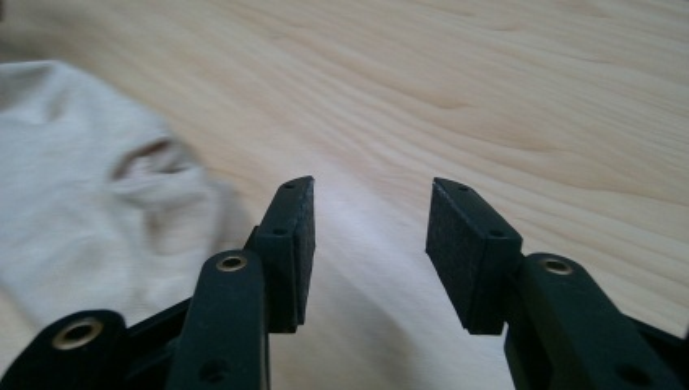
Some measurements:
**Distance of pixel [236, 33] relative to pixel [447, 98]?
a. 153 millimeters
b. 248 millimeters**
a

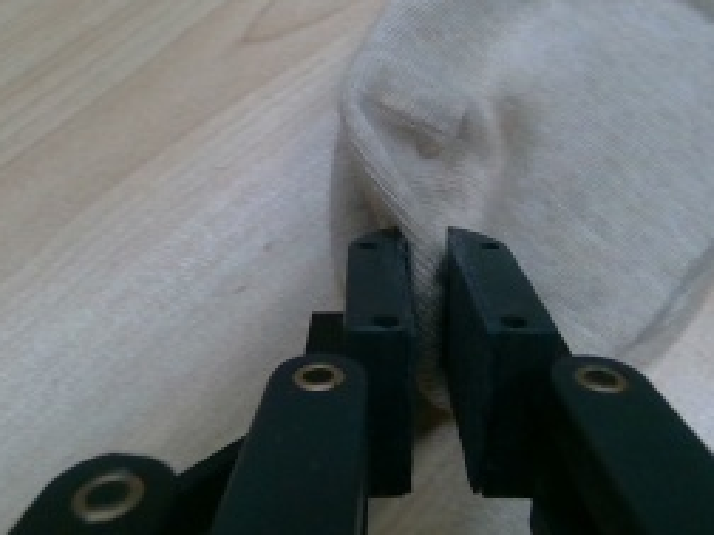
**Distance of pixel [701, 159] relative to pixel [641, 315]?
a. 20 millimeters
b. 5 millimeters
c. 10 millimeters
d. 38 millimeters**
d

